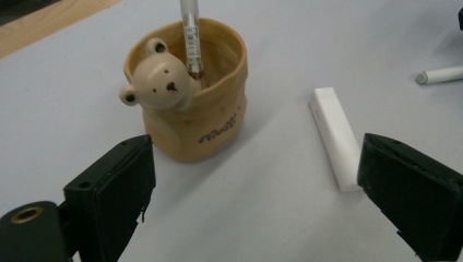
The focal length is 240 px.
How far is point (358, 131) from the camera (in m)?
0.211
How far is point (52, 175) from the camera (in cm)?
19.3
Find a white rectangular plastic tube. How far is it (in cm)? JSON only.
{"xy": [337, 138], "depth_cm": 18.4}
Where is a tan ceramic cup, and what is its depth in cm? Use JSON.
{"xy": [190, 132], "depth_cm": 15.7}
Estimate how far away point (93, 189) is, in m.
0.060
